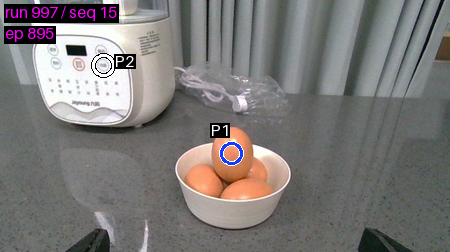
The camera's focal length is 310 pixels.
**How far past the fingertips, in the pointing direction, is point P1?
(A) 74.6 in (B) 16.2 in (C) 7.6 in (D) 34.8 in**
C

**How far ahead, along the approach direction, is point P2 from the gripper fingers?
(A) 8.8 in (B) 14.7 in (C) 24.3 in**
B

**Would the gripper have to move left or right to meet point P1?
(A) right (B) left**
A

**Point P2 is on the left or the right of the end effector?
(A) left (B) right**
A

